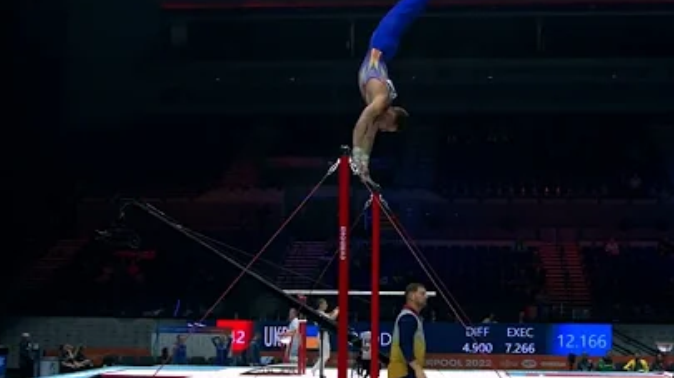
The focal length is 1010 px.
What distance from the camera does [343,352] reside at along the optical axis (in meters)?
6.34

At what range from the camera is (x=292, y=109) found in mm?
30697

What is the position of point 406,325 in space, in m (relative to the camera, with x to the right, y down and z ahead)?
(0.55, 1.08, 7.95)

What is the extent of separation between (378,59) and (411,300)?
2048 mm

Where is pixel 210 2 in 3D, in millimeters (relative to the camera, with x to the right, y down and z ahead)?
(-3577, -5280, 28921)

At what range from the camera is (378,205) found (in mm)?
7614

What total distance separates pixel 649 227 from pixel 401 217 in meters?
7.50

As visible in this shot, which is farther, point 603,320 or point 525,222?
point 525,222

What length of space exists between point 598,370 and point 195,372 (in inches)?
327

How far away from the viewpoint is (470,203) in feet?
101

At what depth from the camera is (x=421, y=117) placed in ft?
106

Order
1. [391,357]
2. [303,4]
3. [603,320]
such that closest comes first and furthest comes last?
[391,357] < [603,320] < [303,4]

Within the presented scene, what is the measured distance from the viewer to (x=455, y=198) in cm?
3060

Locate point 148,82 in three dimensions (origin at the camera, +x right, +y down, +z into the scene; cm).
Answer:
(-563, -319, 3059)

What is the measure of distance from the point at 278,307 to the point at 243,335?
5971mm

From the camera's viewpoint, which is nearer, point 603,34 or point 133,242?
point 133,242

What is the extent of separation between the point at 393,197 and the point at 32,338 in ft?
37.8

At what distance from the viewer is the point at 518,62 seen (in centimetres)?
3021

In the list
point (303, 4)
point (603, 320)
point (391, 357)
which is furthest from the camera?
point (303, 4)

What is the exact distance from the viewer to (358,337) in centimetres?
989

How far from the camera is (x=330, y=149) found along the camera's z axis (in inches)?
1265

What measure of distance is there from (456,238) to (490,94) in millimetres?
4482

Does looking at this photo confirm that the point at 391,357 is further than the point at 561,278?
No
